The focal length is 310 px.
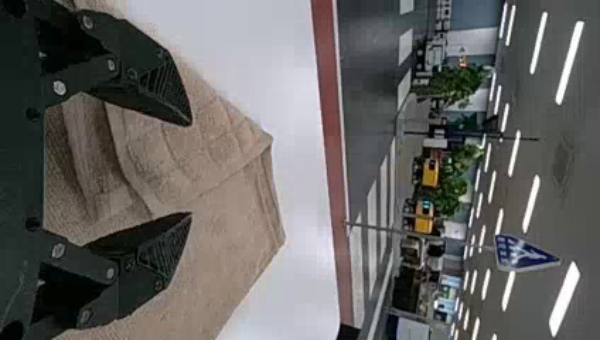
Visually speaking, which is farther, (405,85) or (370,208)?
(405,85)

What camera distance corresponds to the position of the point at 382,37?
465.3cm

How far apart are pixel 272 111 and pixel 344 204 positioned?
3.422 m

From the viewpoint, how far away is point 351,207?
3954 millimetres

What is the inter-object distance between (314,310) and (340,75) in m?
2.876

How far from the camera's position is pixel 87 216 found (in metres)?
0.192

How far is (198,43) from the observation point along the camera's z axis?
272mm

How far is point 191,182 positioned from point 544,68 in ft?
26.523

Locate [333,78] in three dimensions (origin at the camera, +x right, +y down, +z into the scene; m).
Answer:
(0.320, -0.870, 2.962)

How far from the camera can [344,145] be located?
3.505 meters

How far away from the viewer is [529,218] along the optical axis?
5921 millimetres

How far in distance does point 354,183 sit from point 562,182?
11.111ft

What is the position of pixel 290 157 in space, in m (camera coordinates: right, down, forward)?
(-0.013, -0.015, 0.443)

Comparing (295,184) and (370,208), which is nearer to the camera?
(295,184)

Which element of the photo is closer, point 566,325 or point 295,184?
point 295,184

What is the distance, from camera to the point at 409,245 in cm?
805.8

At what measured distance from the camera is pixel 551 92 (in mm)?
5604

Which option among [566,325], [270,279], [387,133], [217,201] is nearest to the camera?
[217,201]

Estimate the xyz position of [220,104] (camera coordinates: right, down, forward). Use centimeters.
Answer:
(-7.0, -5.7, 27.0)

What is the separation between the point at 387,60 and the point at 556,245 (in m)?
3.857

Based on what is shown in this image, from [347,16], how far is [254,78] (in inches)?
126.47

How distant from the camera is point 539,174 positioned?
18.736ft

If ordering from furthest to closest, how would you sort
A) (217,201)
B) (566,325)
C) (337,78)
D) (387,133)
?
1. (387,133)
2. (566,325)
3. (337,78)
4. (217,201)
